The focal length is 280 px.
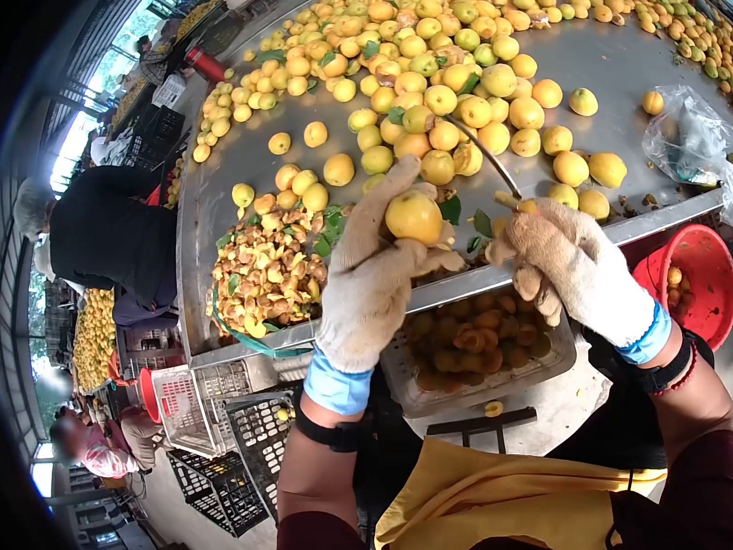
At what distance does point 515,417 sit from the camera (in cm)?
62.5

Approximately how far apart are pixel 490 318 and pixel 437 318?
12.2 cm

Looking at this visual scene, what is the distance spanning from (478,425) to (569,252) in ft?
2.281

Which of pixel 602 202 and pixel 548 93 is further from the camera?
pixel 548 93

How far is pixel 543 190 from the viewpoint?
33.9 cm

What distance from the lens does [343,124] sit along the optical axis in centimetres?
49.9

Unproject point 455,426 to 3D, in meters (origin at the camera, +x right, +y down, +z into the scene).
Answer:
(0.236, 0.431, 0.690)

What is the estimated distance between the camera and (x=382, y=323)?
0.213 meters

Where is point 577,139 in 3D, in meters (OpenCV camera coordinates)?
(0.314, -0.218, 0.309)

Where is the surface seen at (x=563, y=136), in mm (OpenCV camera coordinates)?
(260, -198, 283)

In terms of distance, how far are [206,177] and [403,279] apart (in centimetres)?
74.2

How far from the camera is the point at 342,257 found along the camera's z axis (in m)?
0.226

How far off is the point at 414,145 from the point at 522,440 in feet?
2.653

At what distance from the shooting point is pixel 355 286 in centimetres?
20.6

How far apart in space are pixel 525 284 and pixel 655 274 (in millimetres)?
521

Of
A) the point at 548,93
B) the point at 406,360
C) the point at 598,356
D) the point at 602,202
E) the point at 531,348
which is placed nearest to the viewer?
the point at 598,356

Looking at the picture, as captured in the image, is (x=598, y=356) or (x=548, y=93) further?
(x=548, y=93)

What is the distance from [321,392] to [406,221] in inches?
6.36

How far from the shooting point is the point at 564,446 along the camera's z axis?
13.32 inches

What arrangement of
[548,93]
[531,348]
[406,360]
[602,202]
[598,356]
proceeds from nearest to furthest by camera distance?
[598,356] → [602,202] → [548,93] → [531,348] → [406,360]

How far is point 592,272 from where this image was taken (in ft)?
0.446

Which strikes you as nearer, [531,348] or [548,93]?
[548,93]

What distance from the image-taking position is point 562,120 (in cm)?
32.4
